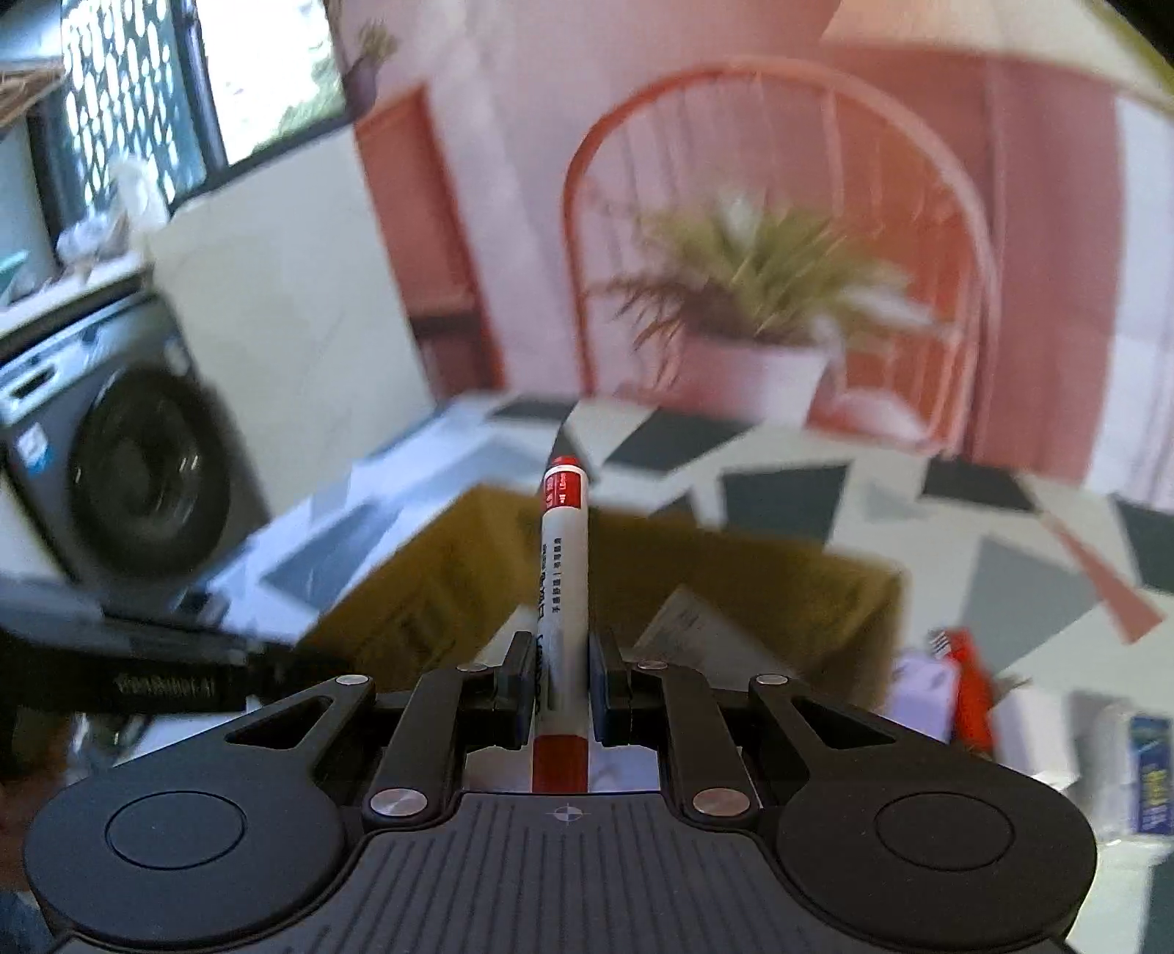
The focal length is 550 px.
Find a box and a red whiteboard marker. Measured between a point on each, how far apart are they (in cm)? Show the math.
Box: pixel (434, 604), depth: about 26.6 cm
Red whiteboard marker: pixel (564, 717), depth: about 11.8 cm
Gap across the image: about 6.4 cm
Depth gap = 26.6 - 11.8 = 14.8 cm
Distance = sqrt(gap across the image^2 + depth gap^2) = sqrt(6.4^2 + 14.8^2) = 16.1 cm
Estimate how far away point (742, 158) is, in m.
0.362
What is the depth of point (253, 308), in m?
1.174
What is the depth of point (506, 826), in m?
0.053
